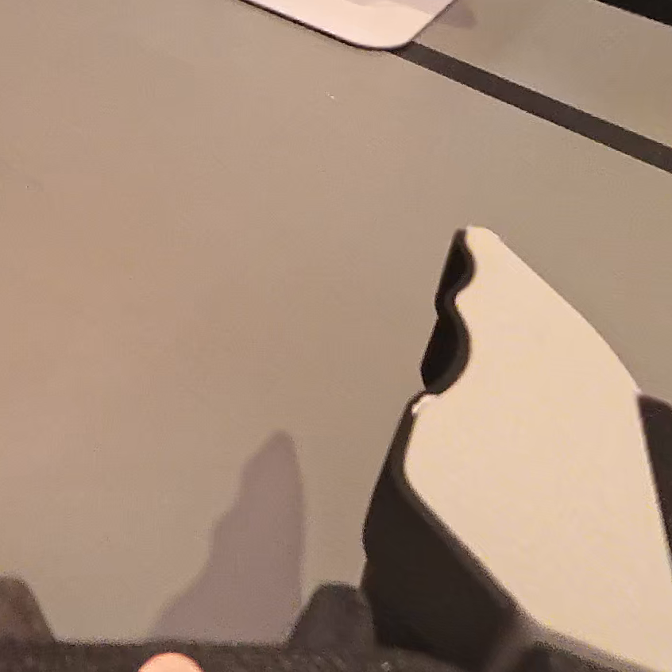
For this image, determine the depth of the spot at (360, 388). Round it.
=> 10 inches.
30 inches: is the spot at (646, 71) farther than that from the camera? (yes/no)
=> No.
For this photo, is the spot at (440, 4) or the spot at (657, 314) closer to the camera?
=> The spot at (657, 314).
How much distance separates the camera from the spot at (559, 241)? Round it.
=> 13 inches.
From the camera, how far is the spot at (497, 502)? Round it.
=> 3 inches.
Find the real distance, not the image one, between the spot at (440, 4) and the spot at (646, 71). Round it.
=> 5 inches.
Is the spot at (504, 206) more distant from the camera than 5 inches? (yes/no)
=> Yes.
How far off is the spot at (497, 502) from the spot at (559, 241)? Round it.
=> 11 inches.
